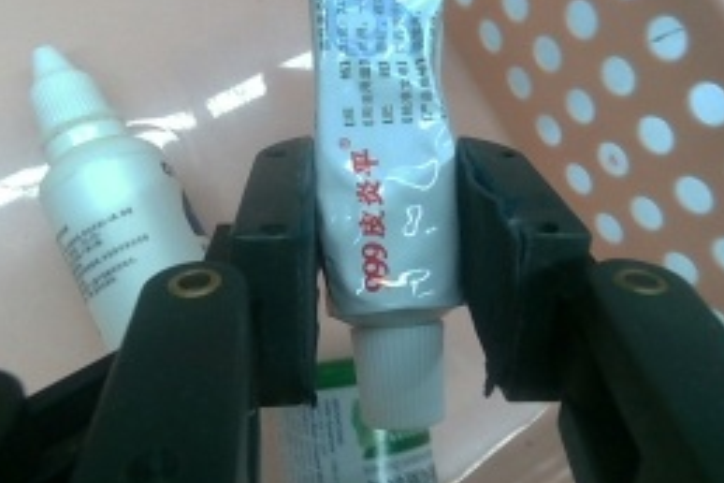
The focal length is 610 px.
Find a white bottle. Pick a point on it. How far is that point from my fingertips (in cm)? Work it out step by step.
Where the fingertips would meet: at (381, 204), depth ≈ 10.8 cm
White bottle: at (110, 195), depth ≈ 13.3 cm
Forward = object depth - fingertip depth = 13.3 - 10.8 = 2.5 cm
Right of the fingertips ≈ -5.8 cm
Down from the fingertips ≈ -0.3 cm
Total distance = √(forward² + right² + down²) = √(2.5² + (-5.8)² + (-0.3)²) = 6.3 cm
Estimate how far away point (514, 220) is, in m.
0.076
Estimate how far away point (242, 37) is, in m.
0.174
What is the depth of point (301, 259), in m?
0.075
